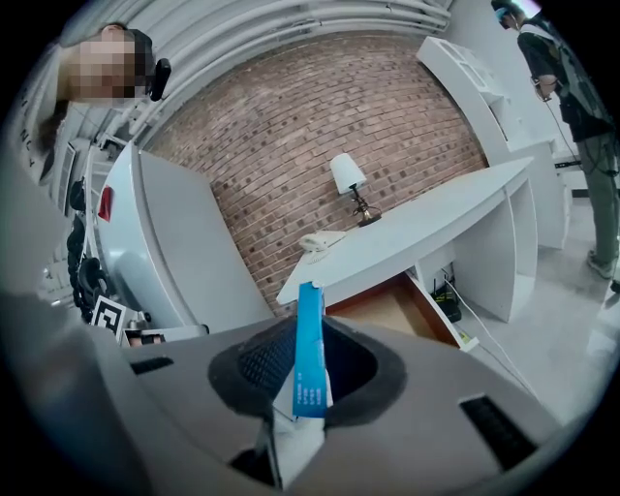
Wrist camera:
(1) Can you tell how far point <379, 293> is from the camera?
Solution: 46.5 cm
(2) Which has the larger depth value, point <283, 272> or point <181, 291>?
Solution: Point <283, 272>
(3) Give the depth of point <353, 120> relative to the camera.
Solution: 75.2 cm
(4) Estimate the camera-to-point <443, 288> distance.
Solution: 78.6 cm
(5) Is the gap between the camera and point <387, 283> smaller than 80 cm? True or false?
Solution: True
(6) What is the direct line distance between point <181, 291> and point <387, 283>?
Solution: 69.3 cm
